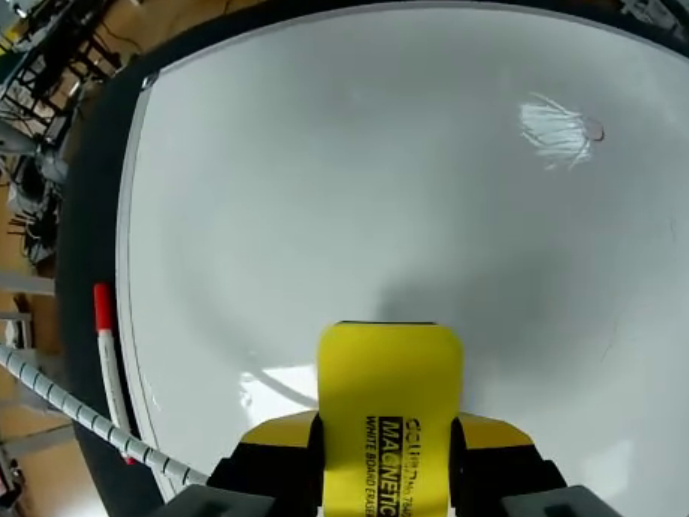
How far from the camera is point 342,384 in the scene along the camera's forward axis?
0.300 ft

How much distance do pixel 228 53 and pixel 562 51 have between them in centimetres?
30.4

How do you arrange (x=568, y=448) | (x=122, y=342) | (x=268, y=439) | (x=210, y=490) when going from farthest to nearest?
(x=122, y=342) > (x=568, y=448) > (x=268, y=439) > (x=210, y=490)

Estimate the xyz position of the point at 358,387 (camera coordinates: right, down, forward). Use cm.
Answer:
(0.4, 3.9, 9.0)

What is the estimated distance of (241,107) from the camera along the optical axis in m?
0.216

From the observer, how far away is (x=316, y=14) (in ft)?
0.751

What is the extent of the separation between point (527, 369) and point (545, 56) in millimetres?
256

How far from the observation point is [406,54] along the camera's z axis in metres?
0.205

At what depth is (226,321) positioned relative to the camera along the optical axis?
0.186 meters

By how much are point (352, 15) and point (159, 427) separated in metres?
0.369

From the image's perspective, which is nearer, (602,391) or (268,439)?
(268,439)

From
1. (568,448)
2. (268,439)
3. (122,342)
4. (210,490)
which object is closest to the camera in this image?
(210,490)

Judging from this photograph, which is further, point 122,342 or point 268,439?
point 122,342

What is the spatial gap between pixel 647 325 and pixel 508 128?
177 millimetres

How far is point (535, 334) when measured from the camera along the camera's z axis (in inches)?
6.21

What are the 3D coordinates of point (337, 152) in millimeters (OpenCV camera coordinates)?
(-6, -68, 195)

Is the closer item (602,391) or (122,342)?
(602,391)

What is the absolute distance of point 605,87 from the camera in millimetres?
178

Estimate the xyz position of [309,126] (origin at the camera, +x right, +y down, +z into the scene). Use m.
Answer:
(-0.026, -0.090, 0.203)

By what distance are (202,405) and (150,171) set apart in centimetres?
18.4

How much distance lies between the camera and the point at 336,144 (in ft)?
0.645

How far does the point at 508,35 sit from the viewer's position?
199 mm

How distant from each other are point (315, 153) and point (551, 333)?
0.187 metres
